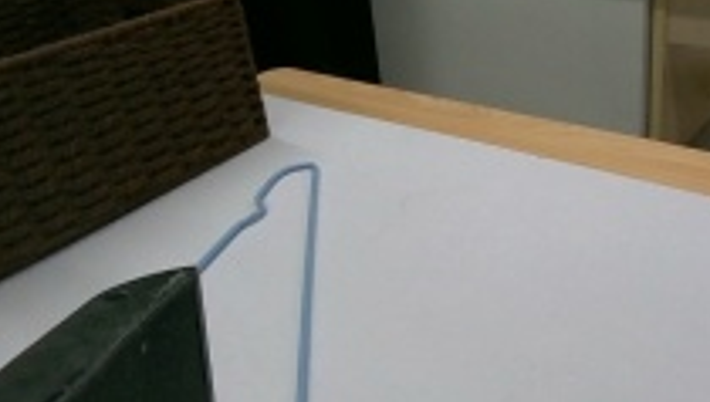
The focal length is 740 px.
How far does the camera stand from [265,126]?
0.612 m

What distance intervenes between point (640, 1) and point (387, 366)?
127.7cm

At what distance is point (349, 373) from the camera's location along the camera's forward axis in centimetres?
35.6

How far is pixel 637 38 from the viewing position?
4.748 ft

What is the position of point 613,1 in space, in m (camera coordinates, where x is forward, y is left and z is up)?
(1.444, -0.520, 0.403)

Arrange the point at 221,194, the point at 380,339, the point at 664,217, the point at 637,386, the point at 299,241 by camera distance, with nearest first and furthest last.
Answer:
the point at 637,386
the point at 380,339
the point at 664,217
the point at 299,241
the point at 221,194

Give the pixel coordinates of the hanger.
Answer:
[302,349]

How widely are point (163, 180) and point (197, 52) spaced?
9.5cm

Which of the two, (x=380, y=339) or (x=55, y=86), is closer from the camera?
(x=380, y=339)

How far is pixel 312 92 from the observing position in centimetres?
72.7

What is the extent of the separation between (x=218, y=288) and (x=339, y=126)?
22.0 cm

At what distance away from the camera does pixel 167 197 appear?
561 mm

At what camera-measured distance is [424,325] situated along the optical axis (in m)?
0.377

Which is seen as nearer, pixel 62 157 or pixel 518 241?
pixel 518 241

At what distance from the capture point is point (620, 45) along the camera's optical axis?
58.20 inches

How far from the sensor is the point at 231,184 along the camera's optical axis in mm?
562

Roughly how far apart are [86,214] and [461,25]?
4.409 ft

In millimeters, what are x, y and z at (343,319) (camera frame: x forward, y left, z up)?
(395, 5, -63)
